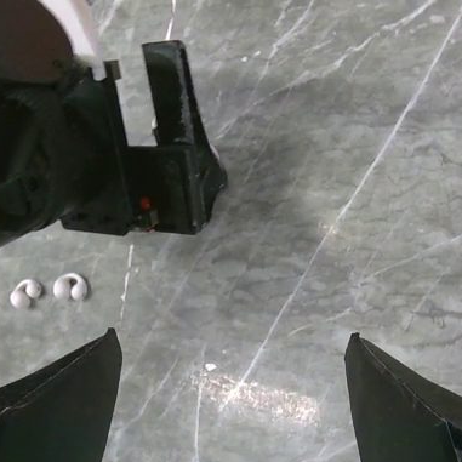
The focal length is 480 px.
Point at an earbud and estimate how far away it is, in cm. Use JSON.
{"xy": [70, 285], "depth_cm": 39.3}
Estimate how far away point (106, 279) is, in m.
0.386
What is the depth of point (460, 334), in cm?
29.0
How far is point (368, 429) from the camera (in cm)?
12.0
